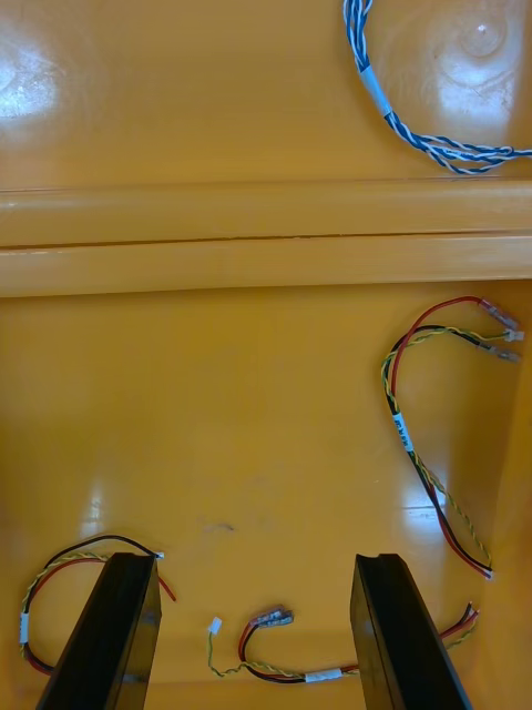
[request] Please report the distance between the lens and point 512,23. Round it. Tell me briefly.
[reply] Seen from the camera, point 512,23 lies at a depth of 17 cm.
[request] How far away does point 433,387 sit from the point where this was shot? Round it. Tell me briefly.
[reply] Relative to the camera, point 433,387 sits at a depth of 22 cm.
[request] In this picture, how far from the camera is point 422,366? Round it. Tell me briefly.
[reply] The distance from the camera to point 422,366 is 22 cm.
[request] Compute the depth of point 509,439 in camera coordinates. Round it. Tell me briefly.
[reply] The depth of point 509,439 is 23 cm.
[request] How far is point 144,447 from where the picture was taken? Round it. Tell me briefly.
[reply] The estimated depth of point 144,447 from the camera is 23 cm.
[request] I need to know if point 171,332 is closer than 10 cm to the camera. Return a boolean.
[reply] false
